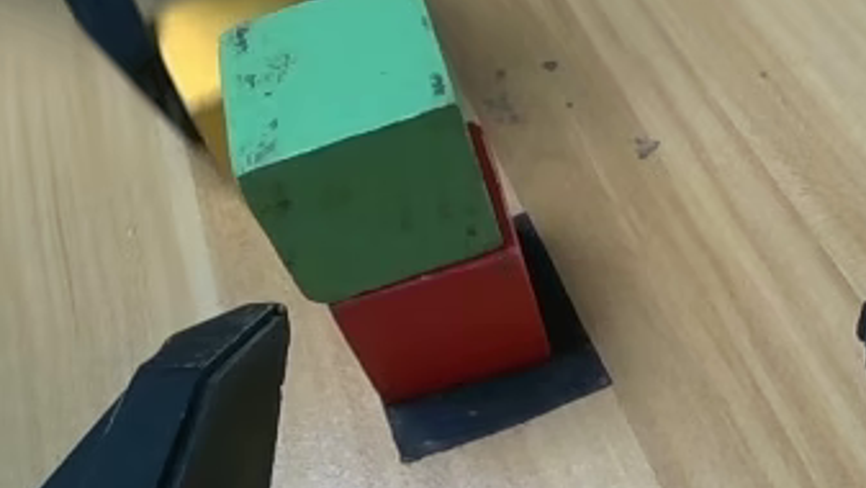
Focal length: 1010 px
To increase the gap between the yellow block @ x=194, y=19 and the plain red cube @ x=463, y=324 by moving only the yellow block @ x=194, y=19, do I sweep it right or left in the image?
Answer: left
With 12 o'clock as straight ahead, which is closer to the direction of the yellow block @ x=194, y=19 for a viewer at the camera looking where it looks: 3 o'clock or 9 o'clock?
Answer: 9 o'clock
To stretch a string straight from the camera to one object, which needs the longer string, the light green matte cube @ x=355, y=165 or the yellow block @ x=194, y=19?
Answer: the yellow block
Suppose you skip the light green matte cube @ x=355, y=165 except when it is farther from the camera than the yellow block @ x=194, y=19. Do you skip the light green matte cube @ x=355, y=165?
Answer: yes
